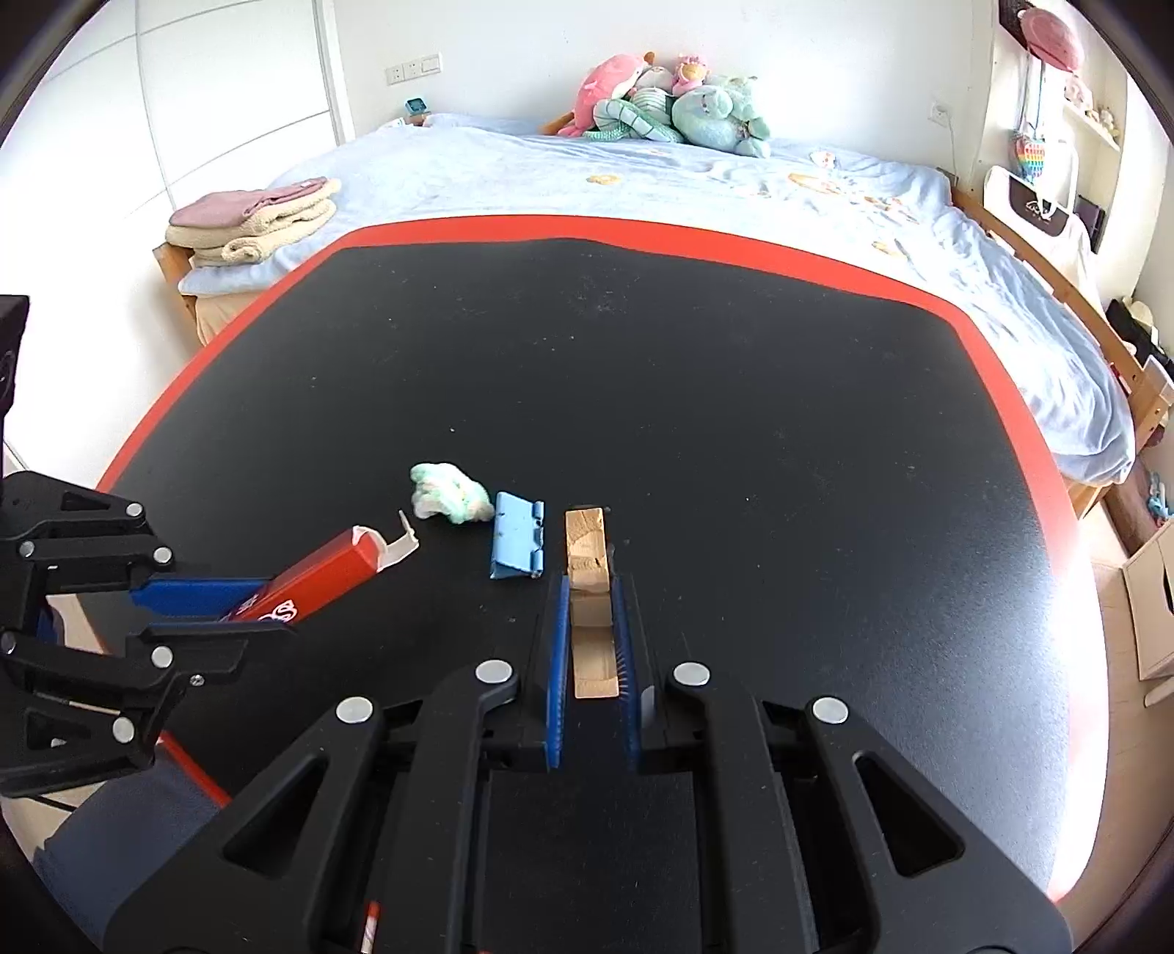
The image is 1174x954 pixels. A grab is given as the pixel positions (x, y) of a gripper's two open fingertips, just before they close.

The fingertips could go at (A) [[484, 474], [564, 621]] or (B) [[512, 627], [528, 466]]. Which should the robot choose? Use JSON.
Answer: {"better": "B", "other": "blocked"}

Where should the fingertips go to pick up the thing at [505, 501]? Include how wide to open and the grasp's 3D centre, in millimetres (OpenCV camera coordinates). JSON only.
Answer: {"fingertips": [[519, 610], [520, 480]], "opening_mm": 60, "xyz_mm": [-26, 25, 176]}

